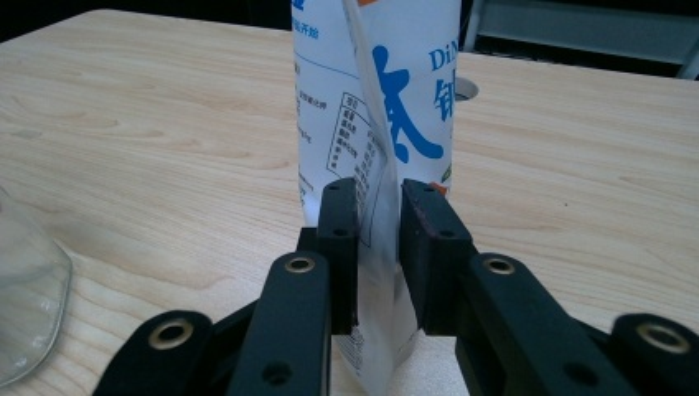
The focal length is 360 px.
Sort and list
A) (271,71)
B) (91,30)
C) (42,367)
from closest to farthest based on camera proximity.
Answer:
(42,367), (271,71), (91,30)

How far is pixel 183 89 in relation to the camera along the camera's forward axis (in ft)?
1.119

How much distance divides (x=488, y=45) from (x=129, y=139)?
1474 millimetres

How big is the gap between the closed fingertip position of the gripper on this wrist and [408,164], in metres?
0.023

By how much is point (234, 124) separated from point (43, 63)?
0.918ft

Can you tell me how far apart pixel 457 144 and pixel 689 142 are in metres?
0.168

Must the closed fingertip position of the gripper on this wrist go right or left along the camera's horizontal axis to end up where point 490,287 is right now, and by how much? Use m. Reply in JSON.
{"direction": "right", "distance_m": 0.017}

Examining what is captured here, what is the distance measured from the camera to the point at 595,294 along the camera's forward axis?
0.176 m

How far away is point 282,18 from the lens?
1.341m

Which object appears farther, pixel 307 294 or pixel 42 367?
pixel 42 367

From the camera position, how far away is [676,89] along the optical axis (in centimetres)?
31.2

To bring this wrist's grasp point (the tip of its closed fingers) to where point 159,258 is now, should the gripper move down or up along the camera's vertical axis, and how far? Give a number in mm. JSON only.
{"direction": "down", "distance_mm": 25}

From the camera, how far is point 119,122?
0.303m

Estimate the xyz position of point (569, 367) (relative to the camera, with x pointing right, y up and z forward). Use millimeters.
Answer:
(31, -23, 49)

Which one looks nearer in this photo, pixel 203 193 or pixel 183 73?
pixel 203 193

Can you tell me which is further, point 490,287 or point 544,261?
point 544,261

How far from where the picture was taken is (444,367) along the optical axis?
0.154 metres

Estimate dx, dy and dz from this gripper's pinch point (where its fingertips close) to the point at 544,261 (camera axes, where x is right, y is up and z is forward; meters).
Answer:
(0.096, -0.025, 0.079)

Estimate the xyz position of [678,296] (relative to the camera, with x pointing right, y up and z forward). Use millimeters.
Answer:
(162, -47, 174)

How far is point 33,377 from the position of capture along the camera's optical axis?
0.512 ft

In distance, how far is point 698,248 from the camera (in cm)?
19.4

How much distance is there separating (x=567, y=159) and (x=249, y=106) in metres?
0.255

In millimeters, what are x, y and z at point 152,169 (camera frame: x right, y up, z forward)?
(-141, 22, 257)

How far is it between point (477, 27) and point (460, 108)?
1286 mm

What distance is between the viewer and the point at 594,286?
18.0cm

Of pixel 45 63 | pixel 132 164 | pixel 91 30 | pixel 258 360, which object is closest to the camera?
pixel 258 360

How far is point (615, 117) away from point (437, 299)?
0.299 metres
